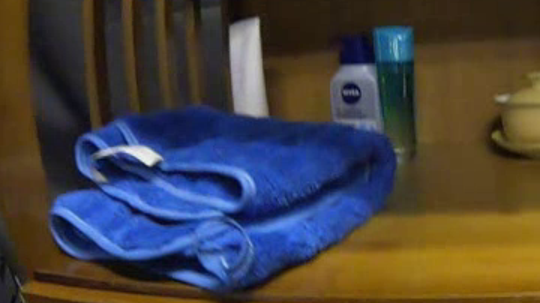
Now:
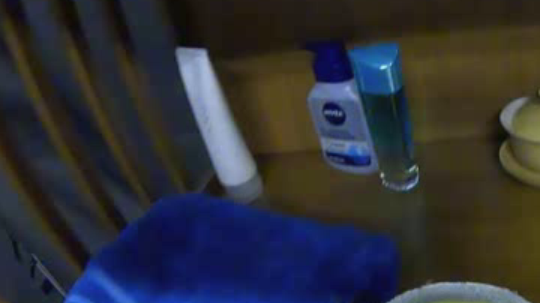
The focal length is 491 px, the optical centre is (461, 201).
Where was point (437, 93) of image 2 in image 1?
[442, 97]
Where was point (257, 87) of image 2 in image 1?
[287, 82]
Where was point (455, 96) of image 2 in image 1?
[457, 103]
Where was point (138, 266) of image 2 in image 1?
[158, 130]
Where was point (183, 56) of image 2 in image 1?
[236, 29]
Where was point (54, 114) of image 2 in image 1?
[132, 18]
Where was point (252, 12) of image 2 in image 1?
[295, 18]
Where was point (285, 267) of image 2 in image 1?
[294, 135]
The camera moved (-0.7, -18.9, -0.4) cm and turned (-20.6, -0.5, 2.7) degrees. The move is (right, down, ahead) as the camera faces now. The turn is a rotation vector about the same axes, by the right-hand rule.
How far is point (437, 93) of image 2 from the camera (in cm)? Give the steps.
In image 1: (442, 97)
Lens distortion: too large to triangulate
Estimated depth ≈ 44.5 cm
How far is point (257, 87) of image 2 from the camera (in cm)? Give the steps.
In image 1: (287, 82)
Lens distortion: too large to triangulate
Estimated depth ≈ 44.1 cm
